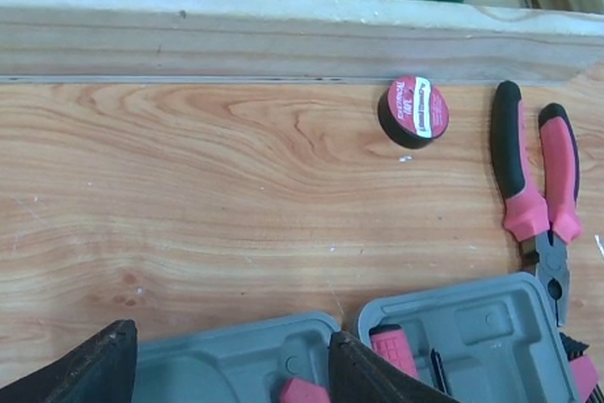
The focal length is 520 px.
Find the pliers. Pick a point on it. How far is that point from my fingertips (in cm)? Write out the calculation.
Where the fingertips would meet: pixel (231, 340), depth ≈ 14.9 cm
Pliers: pixel (542, 225), depth ≈ 30.0 cm
Ahead = object depth - fingertip depth = 30.0 - 14.9 = 15.1 cm
Right of the fingertips ≈ 18.3 cm
Down from the fingertips ≈ -4.9 cm
Distance = sqrt(ahead^2 + right^2 + down^2) = sqrt(15.1^2 + 18.3^2 + (-4.9)^2) = 24.2 cm
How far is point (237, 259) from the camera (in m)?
0.257
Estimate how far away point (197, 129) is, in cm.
26.8
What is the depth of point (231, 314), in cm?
24.9
